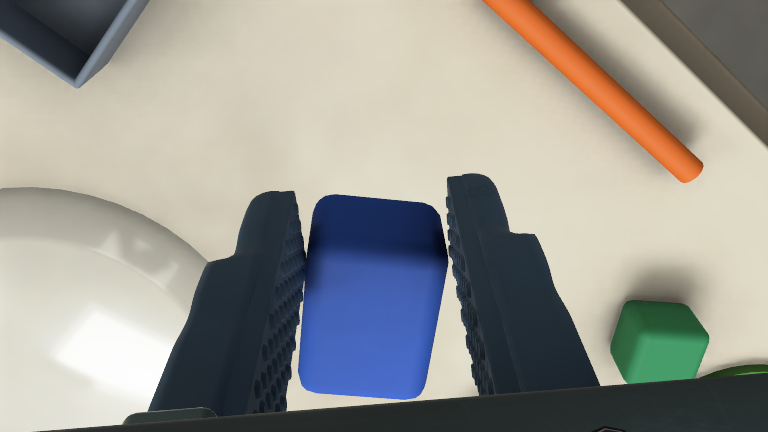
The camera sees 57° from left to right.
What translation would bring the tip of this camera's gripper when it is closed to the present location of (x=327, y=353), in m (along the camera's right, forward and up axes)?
(-0.011, 0.000, -0.031)

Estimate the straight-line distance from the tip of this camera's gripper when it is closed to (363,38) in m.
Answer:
0.145

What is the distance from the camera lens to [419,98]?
30.1 cm

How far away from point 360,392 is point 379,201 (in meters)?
0.047

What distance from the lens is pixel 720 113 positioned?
30.8 cm

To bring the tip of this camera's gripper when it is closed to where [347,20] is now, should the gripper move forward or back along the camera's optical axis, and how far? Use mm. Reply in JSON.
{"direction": "forward", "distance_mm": 121}

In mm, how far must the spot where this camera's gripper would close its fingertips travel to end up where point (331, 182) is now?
156

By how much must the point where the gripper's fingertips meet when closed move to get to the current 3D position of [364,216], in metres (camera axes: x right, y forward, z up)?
(-0.002, -0.001, 0.001)

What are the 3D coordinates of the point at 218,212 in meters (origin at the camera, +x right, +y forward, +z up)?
(-0.076, 0.323, 0.002)

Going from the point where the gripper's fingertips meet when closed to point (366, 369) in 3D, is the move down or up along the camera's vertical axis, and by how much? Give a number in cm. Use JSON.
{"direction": "down", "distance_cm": 3.5}

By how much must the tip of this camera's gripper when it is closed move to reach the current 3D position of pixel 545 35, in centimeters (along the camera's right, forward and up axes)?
(6.6, 11.1, 7.2)

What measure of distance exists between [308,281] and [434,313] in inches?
1.17

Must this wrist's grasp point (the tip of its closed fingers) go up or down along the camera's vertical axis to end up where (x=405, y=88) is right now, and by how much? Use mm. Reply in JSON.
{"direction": "up", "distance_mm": 55}

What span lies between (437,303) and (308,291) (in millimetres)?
29

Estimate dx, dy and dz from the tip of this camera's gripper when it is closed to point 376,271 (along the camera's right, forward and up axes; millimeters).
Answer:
(1, -10, -11)

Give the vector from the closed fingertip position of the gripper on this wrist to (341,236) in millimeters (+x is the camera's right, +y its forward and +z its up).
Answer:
(-7, -10, -3)

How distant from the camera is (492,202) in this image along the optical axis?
0.144 metres

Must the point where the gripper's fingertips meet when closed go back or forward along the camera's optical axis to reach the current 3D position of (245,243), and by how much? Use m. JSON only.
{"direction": "back", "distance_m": 0.025}

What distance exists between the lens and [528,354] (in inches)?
3.95

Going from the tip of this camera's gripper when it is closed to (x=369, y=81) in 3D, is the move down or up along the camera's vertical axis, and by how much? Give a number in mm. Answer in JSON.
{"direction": "up", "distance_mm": 58}
